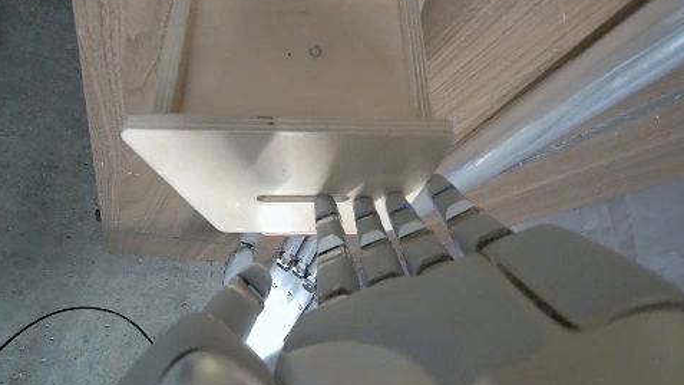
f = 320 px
Question: How far is it from the spot at (247, 203) over to the spot at (119, 45), in centimetres?
Answer: approx. 17.8 cm

Question: the depth at the spot at (637, 3), in centimetres?
Answer: approx. 21.4 cm

Question: camera to the spot at (247, 203) distance pls
Measure in centimetres.
Answer: approx. 15.9 cm

Question: how far away is the spot at (395, 131) from the camera in this shot
Measure in centimetres.
Answer: approx. 11.3 cm

Question: So how far away from us is the spot at (119, 45) in this picture, in centimetres?
Answer: approx. 24.1 cm

